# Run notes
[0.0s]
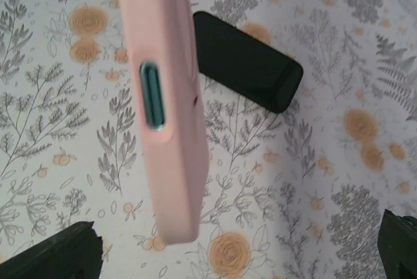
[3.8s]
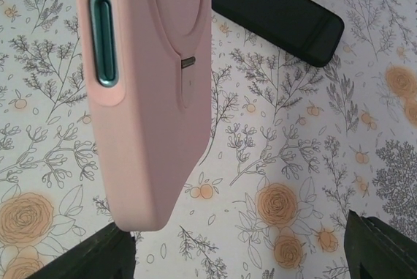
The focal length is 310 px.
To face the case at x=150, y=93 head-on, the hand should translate 2.4 centimetres to the left and 4.6 centimetres up.
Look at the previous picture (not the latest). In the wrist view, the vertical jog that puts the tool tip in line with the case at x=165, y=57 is 5.2 centimetres up.
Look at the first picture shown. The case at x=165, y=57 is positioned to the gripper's left.
